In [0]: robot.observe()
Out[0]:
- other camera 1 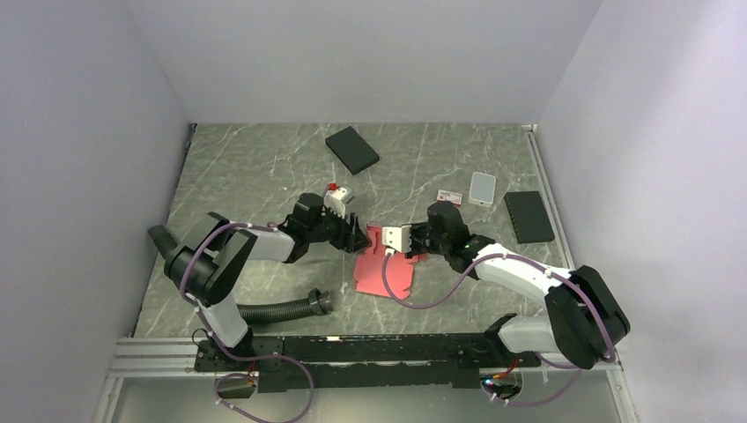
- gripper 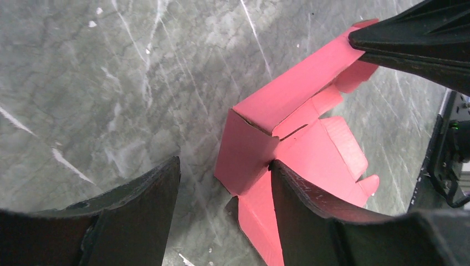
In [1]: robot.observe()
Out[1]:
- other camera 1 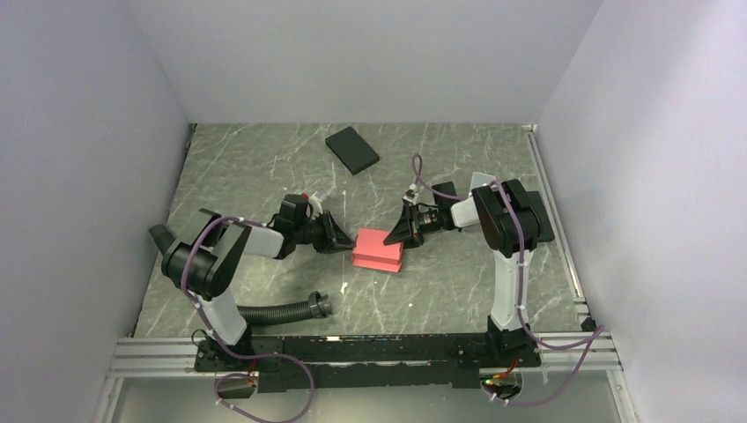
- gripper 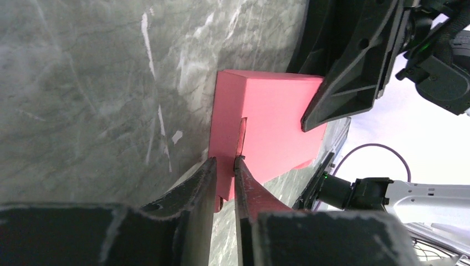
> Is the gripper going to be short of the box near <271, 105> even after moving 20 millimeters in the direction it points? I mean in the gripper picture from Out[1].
yes
